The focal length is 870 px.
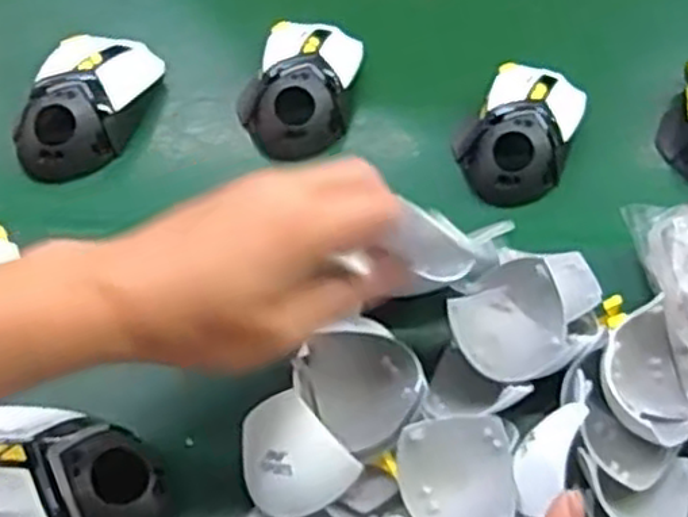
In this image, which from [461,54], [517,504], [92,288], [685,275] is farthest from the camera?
[461,54]

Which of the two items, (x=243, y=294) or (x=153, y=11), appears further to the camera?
(x=153, y=11)

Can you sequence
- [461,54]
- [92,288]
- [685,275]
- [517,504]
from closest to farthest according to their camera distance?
[92,288], [517,504], [685,275], [461,54]

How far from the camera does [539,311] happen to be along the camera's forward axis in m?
0.466

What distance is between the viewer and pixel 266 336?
369 mm

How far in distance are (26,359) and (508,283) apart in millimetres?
245

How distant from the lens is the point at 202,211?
381mm

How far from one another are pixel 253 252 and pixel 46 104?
0.831 ft

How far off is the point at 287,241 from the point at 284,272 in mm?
14

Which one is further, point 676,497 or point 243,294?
point 676,497

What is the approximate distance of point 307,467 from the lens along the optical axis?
15.86 inches

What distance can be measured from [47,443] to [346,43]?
13.10 inches

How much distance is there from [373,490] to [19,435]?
16.5 centimetres

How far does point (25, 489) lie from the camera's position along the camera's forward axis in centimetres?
40.2

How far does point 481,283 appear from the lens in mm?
473

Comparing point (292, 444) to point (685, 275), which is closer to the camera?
point (292, 444)

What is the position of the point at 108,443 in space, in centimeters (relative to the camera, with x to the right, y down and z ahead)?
(-10.8, 8.5, 41.8)

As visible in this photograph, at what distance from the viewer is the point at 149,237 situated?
14.83 inches

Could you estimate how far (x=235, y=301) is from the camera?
359 millimetres

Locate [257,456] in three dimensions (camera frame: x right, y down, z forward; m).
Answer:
(-0.039, 0.091, 0.405)

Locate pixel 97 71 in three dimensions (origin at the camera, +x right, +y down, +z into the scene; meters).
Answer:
(-0.155, -0.119, 0.567)

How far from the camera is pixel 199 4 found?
0.669 meters

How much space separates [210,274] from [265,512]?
12.3cm
